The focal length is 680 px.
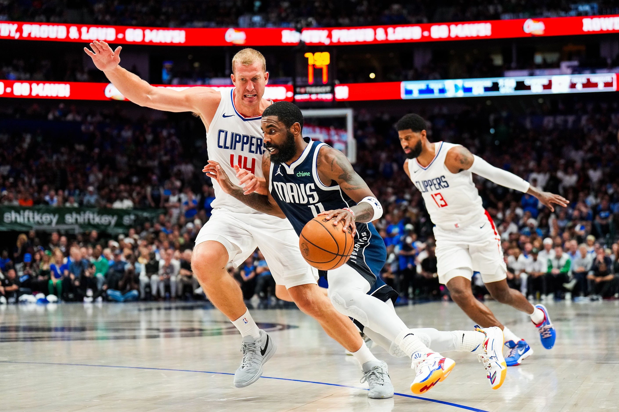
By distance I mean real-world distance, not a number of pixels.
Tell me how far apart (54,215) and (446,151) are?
47.5ft

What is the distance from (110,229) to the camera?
18797 millimetres

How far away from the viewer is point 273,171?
4.61 metres

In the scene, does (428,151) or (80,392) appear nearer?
(80,392)

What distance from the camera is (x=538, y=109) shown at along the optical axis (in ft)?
86.0

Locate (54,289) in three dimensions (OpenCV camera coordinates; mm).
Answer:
(-5828, 1911, 15531)

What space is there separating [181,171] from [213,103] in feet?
61.9

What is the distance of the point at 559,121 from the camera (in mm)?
24672

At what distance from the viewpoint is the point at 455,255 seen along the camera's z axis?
6.32m

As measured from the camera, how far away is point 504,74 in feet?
74.9

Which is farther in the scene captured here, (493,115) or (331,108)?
(493,115)

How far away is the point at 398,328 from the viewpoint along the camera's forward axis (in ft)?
13.9

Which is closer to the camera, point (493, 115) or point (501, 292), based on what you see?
point (501, 292)

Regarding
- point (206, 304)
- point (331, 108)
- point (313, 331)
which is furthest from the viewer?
point (331, 108)

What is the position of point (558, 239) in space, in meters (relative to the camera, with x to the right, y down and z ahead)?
(5.29, 0.72, 14.45)

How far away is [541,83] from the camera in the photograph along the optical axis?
2194 cm

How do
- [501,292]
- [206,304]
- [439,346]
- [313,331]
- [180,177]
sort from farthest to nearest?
[180,177]
[206,304]
[313,331]
[501,292]
[439,346]

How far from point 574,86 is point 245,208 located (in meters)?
19.0

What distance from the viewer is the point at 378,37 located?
24.6 meters

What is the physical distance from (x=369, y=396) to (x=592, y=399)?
1.37 metres

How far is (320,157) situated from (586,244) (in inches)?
465

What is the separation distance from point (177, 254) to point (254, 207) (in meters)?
11.2

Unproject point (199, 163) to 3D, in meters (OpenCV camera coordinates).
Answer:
(-4.13, -1.58, 25.61)
